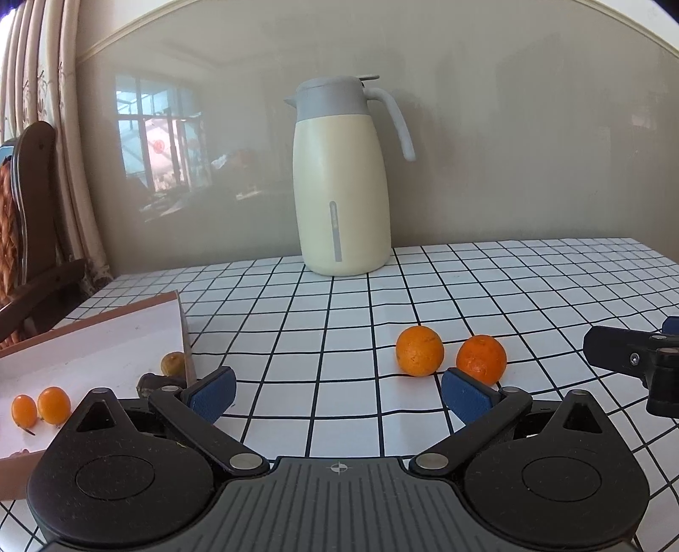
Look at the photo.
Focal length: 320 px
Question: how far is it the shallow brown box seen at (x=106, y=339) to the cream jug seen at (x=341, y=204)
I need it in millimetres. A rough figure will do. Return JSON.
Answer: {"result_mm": 335}

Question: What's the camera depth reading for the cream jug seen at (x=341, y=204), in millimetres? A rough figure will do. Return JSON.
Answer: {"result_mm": 387}

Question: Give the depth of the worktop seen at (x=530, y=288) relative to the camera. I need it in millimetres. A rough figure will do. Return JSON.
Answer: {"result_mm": 344}

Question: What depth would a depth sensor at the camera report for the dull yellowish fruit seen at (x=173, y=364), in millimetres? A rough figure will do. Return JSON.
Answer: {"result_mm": 240}

